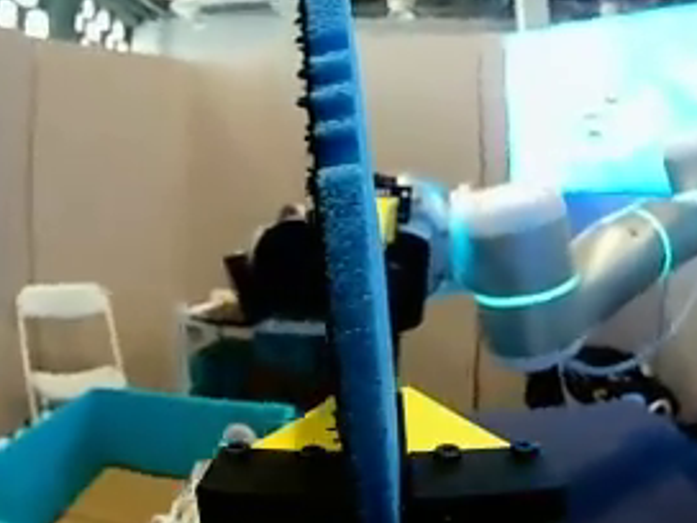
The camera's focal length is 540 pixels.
the depth at the insole at (x=349, y=324) (metres)? Digits only.
=> 0.07
the depth at the point at (x=577, y=380) (metres)? Digits only.
=> 1.62
the depth at the point at (x=695, y=75) (metres)? Digits only.
=> 1.45
the depth at the point at (x=170, y=149) (metres)? Digits only.
=> 2.62
the depth at the point at (x=149, y=70) (metres)? Digits only.
=> 2.47
the depth at the point at (x=167, y=252) (metres)? Digits only.
=> 2.67
